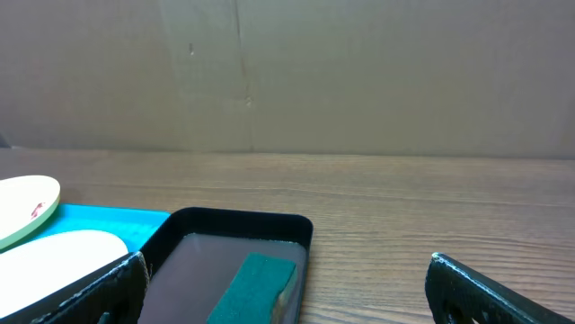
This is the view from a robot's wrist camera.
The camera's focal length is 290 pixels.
Input: For alignment with the sponge, how should the TCP move across and up or down in its own frame? [centimeters] Roughly is fine.
Output: 3 cm left and 15 cm down
Input: How much left-right adjustment before the fingers are lined up with the pan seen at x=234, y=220? [centimeters] Roughly is fine.
Output: 7 cm left
Input: what's the forward distance to the pan from the fingertips along the gripper's pointing direction
[centimeters] Roughly is fine.
Output: 24 cm
Input: Along the approach direction, how far must the gripper still advance to reach the sponge? [centimeters] Roughly is fine.
Output: 13 cm
